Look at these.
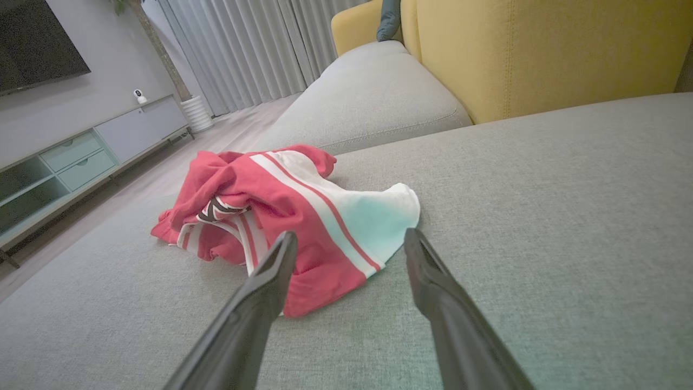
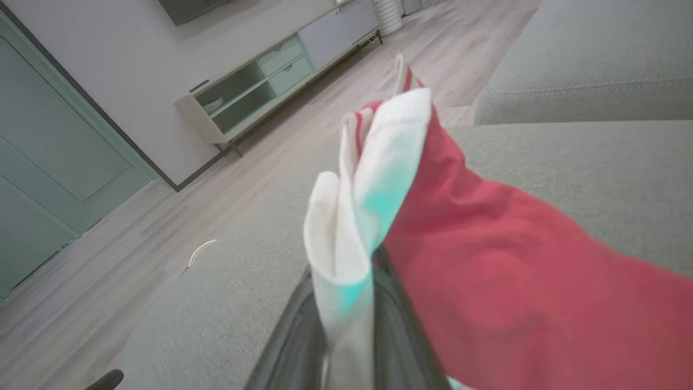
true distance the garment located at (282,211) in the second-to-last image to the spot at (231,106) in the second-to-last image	4.2 meters
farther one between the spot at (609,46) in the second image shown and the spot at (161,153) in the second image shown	the spot at (161,153) in the second image shown
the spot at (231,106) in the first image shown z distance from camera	3.8 meters
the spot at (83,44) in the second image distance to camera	1.5 meters
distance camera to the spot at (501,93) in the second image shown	0.4 meters
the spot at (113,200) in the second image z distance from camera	2.2 meters
